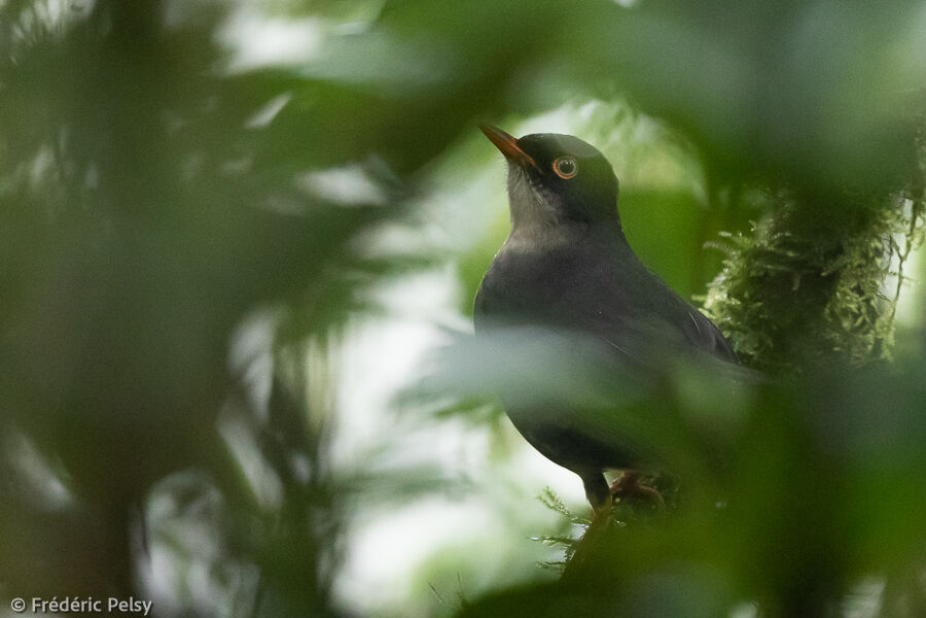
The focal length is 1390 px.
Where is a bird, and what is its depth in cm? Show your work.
Pixel: (581, 298)
Endpoints: (541, 134), (631, 489)
Size in pixels = √((631 - 541)² + (489 - 134)²) = 366 px
Actual size ≈ 9.8 cm
Depth = focal length · actual size / size in pixels = 1390 · 9.8 / 366 = 37.2 cm
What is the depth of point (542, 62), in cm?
19.5
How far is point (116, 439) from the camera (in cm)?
19.1
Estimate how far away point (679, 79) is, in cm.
18.0
